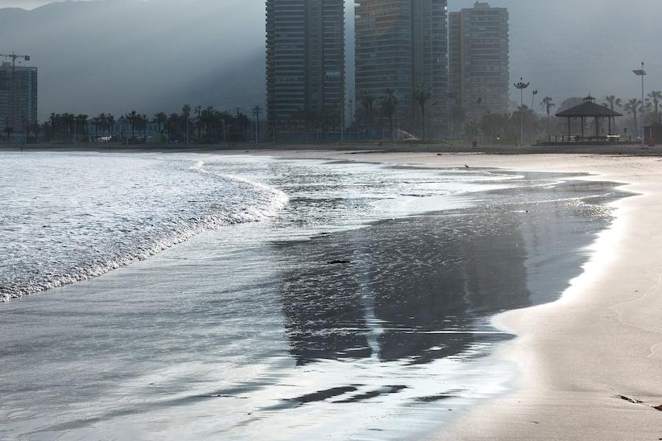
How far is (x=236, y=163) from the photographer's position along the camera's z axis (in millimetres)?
71954

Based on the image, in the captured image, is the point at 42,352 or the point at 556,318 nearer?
the point at 42,352

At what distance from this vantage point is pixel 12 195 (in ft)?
97.3

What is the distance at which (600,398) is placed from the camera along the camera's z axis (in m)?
6.08

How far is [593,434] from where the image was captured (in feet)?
17.2

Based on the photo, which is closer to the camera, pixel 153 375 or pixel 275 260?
pixel 153 375

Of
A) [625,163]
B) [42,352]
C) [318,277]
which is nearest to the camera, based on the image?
[42,352]

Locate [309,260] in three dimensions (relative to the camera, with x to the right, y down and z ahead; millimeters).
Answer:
(-363, 581, 13748)

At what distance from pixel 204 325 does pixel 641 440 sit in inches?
181

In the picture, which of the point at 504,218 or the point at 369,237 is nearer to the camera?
the point at 369,237

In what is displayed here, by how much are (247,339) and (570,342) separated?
269cm

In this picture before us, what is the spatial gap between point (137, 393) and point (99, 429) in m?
0.86

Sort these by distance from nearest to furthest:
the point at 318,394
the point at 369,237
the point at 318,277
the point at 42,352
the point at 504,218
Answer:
1. the point at 318,394
2. the point at 42,352
3. the point at 318,277
4. the point at 369,237
5. the point at 504,218

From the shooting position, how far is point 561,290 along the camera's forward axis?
1101 centimetres

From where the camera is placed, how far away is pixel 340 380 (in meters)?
6.66

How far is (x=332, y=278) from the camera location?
11.9 m

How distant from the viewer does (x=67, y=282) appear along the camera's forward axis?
37.9 feet

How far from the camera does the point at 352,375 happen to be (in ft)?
22.4

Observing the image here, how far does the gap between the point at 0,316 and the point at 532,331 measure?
17.3ft

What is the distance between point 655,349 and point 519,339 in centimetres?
110

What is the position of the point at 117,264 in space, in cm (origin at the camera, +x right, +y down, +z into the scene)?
(-319, 67, 1328)

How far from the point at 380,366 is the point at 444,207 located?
18.2 m

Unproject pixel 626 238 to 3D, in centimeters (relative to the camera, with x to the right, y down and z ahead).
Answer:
(494, 24, 1651)
